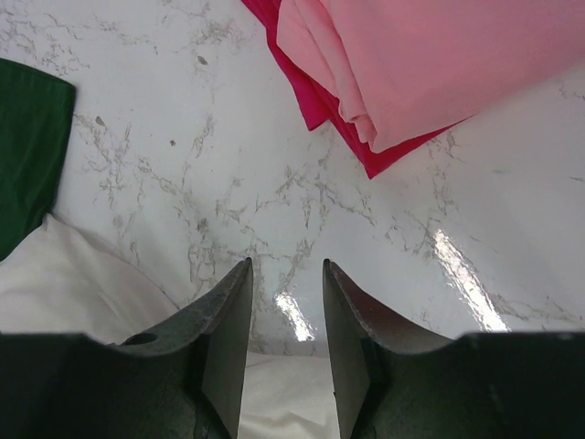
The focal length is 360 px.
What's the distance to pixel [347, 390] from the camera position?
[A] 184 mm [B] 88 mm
[B] 88 mm
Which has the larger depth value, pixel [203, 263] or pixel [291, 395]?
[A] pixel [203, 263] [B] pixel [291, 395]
[A] pixel [203, 263]
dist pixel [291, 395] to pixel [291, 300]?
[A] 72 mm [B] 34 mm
[A] 72 mm
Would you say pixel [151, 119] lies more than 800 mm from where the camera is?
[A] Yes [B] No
[B] No
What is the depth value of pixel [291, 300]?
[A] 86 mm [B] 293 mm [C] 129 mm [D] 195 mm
[B] 293 mm
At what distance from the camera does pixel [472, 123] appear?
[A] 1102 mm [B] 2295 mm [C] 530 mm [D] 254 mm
[D] 254 mm
